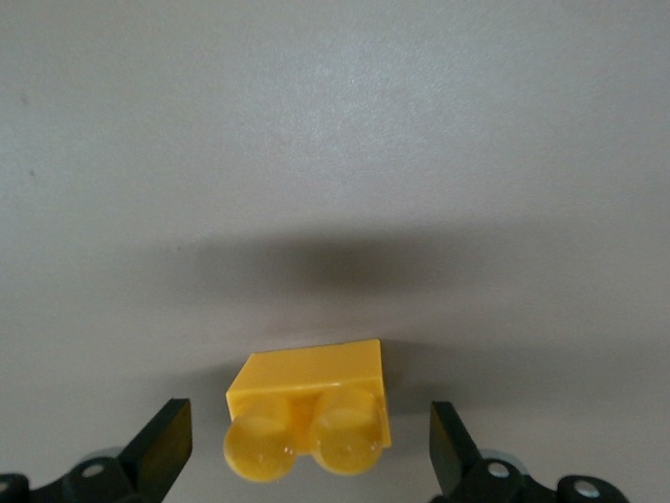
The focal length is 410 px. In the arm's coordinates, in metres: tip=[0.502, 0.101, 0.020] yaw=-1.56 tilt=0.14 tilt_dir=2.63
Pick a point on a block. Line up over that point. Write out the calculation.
Block: pixel (310, 414)
Where the gripper would land: (312, 409)
Gap right in the picture ~ 0.000 m
Gap up in the picture ~ 0.000 m
Picture right, in the arm's axes = (cos(yaw), sin(yaw)) = (cos(-1.56), sin(-1.56)) = (0.011, -1.000)
Picture up, in the arm's axes = (-sin(yaw), cos(yaw)) = (1.000, 0.011)
Move = gap right * picture right + gap up * picture up = 0.000 * (0.011, -1.000) + 0.000 * (1.000, 0.011) = (0.000, 0.000) m
Goal = tip + move = (0.502, 0.101) + (0.000, 0.000) = (0.502, 0.101) m
Length of the move = sqrt(0.000**2 + 0.000**2) = 0.000 m
Lined up to begin with (within 0.02 m)? 0.000 < 0.02, so yes
